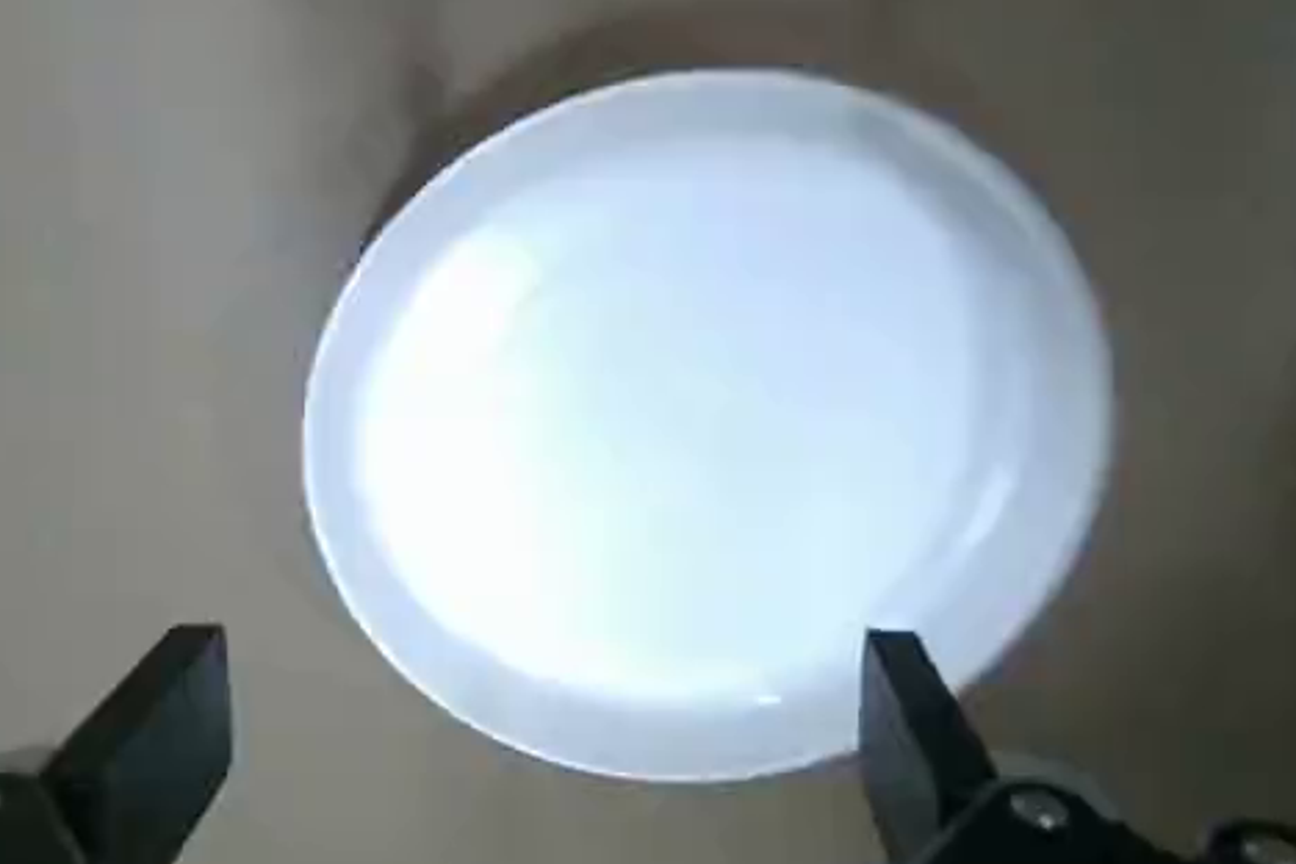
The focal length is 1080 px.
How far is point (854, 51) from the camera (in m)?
0.236
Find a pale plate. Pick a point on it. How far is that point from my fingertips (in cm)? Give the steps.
Where the fingertips would meet: pixel (551, 649), depth ~ 15.6 cm
Pale plate: pixel (707, 425), depth ~ 26.7 cm
Forward = object depth - fingertip depth = 26.7 - 15.6 = 11.1 cm
Right of the fingertips ~ 3.3 cm
Down from the fingertips ~ -2.0 cm
Total distance = sqrt(forward**2 + right**2 + down**2) = sqrt(11.1**2 + 3.3**2 + (-2.0)**2) = 11.8 cm
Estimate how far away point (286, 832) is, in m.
0.313
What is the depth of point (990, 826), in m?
0.094
